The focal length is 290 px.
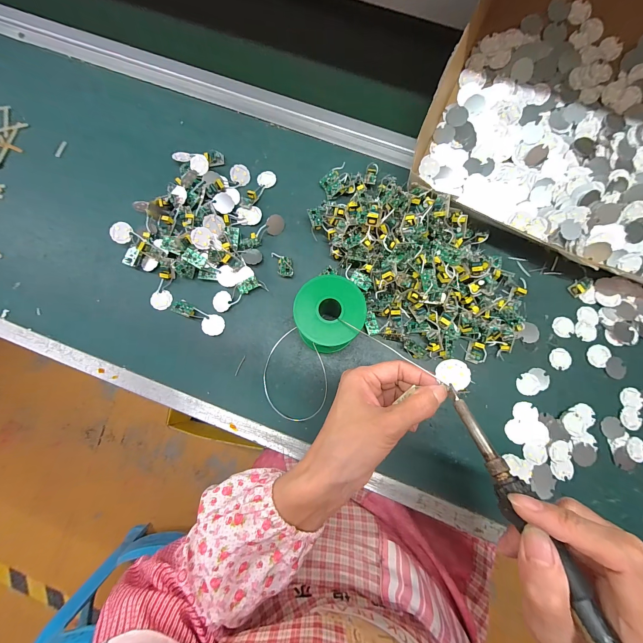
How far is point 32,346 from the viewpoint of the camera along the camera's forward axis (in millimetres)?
340

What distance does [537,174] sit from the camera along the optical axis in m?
0.343

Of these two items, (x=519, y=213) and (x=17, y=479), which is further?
(x=17, y=479)

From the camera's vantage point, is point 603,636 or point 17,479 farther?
point 17,479

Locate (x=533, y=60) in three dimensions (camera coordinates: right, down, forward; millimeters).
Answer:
(246, -303, 332)

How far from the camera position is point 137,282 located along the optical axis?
35.2 centimetres

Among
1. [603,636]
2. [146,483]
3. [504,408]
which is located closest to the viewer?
[603,636]

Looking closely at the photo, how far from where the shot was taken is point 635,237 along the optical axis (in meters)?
0.332

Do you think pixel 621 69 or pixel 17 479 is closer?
pixel 621 69

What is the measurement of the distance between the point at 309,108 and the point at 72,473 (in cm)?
139.0

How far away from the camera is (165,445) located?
1.022 metres

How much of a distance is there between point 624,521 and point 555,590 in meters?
0.259

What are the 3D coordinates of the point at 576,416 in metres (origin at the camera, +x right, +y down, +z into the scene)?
(0.280, 0.104, 0.316)

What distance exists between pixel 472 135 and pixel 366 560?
0.523m

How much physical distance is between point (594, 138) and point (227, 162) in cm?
44.6

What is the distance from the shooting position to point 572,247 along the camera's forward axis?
337 mm

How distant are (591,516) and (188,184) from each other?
1.545 feet

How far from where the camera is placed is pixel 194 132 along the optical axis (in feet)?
1.285

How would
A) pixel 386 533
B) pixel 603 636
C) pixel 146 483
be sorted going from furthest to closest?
1. pixel 146 483
2. pixel 386 533
3. pixel 603 636

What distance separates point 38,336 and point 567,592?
0.514 meters

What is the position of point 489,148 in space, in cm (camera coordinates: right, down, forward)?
(20.4, -21.1, 34.7)

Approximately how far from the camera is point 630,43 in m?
0.323

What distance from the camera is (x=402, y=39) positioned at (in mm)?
536
